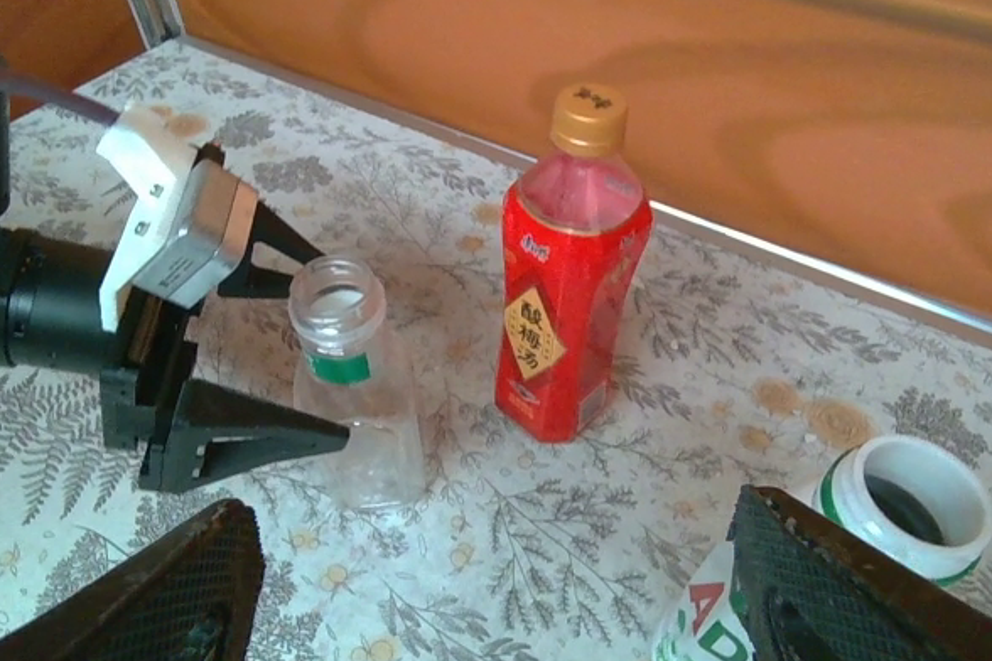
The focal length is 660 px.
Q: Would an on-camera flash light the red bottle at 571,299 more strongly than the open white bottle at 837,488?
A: no
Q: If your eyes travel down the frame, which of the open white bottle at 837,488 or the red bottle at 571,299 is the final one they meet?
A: the open white bottle
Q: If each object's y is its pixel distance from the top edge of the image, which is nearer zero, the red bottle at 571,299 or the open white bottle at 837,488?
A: the red bottle
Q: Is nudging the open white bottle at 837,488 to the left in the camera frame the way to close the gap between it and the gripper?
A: yes
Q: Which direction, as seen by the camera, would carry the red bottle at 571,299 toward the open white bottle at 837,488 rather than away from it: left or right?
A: right
